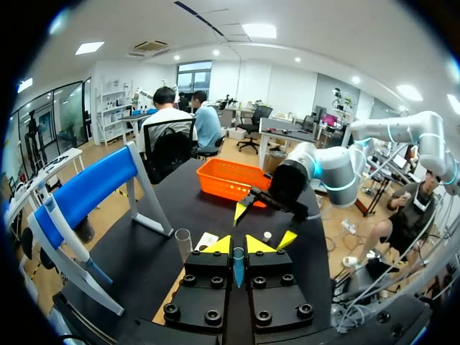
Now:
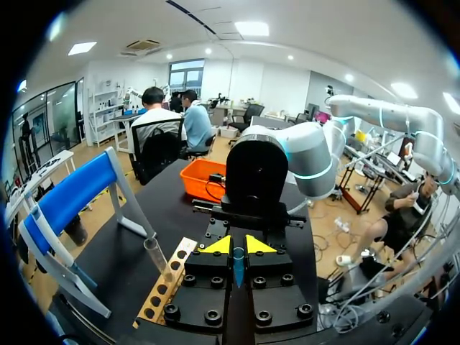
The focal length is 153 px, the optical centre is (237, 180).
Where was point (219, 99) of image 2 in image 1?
[228, 101]
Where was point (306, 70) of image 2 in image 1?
[313, 72]
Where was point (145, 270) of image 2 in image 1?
[164, 266]
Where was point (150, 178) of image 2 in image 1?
[163, 177]
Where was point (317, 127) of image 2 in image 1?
moved
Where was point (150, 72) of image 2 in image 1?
[158, 73]
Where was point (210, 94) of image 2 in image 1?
[218, 95]
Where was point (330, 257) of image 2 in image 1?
[337, 258]
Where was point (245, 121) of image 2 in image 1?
[253, 122]
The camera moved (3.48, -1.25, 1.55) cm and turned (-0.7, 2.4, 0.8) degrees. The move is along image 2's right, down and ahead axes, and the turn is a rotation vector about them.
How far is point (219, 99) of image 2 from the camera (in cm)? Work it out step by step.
In image 1: (228, 101)
Lens distortion: too large to triangulate
Estimated depth ≈ 394.7 cm
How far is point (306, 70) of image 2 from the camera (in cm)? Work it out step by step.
In image 1: (313, 72)
Lens distortion: too large to triangulate
Estimated depth ≈ 366.9 cm
